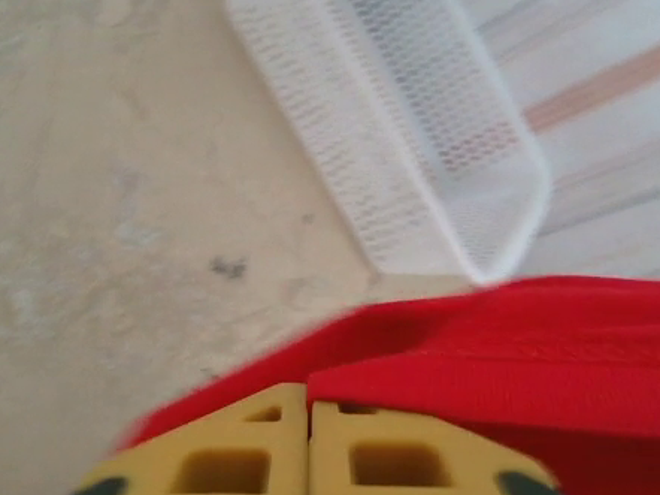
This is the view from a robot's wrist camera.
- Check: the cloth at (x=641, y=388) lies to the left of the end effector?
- No.
